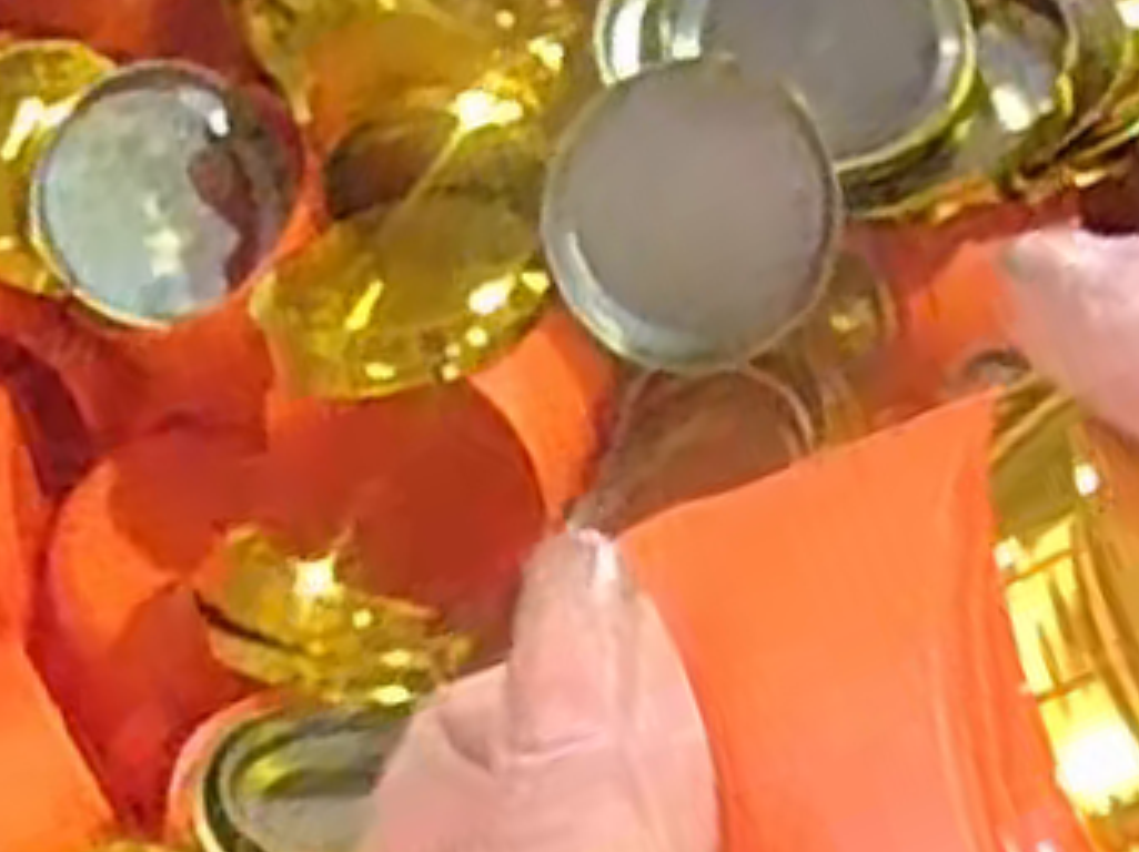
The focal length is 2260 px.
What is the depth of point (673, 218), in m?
0.632
